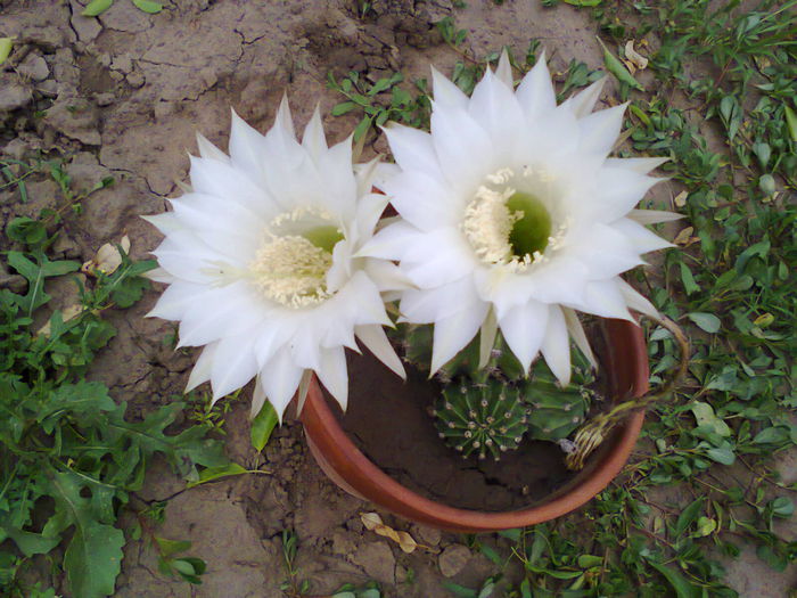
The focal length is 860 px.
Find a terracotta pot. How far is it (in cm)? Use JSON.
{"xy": [458, 518], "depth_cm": 44.7}
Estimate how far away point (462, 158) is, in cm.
36.2
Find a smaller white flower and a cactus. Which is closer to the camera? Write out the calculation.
Smaller white flower: pixel (274, 262), depth ~ 38.6 cm
Cactus: pixel (500, 396), depth ~ 44.2 cm
Compare the depths: 38.6 < 44.2
Closer: smaller white flower
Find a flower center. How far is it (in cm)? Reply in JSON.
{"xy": [511, 221], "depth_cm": 39.4}
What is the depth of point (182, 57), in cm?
66.0
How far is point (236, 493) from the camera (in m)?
0.56
